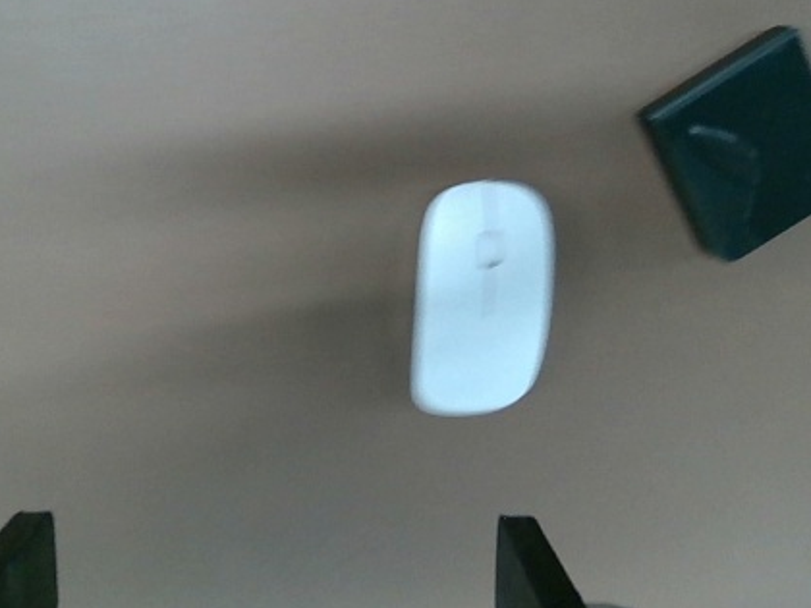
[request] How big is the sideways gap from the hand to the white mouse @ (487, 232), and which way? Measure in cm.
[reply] 8.2 right
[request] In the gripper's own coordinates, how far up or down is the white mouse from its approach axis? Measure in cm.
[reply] 5.5 up
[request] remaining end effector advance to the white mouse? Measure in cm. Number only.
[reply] 17.1
